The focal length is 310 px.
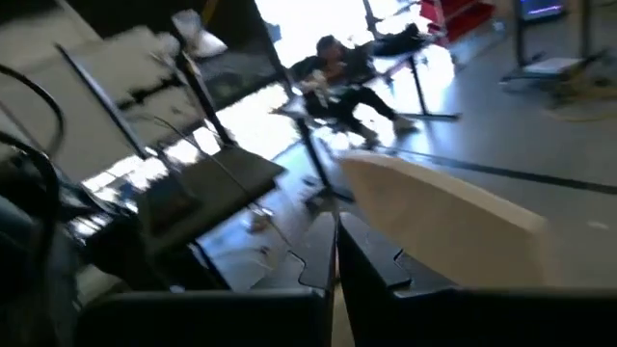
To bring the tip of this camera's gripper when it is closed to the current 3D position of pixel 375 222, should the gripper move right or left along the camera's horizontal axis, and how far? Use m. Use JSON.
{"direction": "right", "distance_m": 0.045}

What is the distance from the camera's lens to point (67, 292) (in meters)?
0.211

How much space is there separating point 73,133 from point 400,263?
2.847 metres

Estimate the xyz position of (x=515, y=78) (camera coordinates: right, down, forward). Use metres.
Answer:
(1.860, -0.858, 2.784)

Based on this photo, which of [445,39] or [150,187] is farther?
[445,39]

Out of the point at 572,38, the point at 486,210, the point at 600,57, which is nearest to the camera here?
the point at 486,210

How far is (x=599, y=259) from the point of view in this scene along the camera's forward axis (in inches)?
51.38

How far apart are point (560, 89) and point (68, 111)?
3.747m

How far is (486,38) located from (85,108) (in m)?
4.643

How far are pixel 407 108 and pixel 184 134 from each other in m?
2.282

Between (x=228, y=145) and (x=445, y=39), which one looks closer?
(x=228, y=145)

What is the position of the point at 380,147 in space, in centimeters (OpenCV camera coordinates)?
(66.7, -24.1, 292.7)

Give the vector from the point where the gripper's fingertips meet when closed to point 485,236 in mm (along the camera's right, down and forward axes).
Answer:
(83, 15, 56)

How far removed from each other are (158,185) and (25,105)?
1.836 m

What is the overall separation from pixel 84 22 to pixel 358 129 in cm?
240.1

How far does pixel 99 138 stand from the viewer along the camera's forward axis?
237.5 centimetres

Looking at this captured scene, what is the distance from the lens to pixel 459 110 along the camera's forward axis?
2920 millimetres

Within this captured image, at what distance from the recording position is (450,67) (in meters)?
3.862

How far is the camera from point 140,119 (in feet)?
8.436

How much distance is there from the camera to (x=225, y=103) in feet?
9.995

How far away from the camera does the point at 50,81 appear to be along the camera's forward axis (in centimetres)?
215.8

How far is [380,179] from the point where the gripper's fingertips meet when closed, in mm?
115

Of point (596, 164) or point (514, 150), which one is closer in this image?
point (596, 164)

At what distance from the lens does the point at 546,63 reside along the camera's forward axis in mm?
2700

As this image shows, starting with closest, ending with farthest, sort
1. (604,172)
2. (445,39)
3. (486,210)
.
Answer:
(486,210), (604,172), (445,39)

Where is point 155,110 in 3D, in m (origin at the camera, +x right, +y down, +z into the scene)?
(-1.292, -0.532, 2.606)

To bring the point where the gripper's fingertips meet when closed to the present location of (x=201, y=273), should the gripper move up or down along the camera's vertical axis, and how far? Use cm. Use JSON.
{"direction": "down", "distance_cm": 25.9}
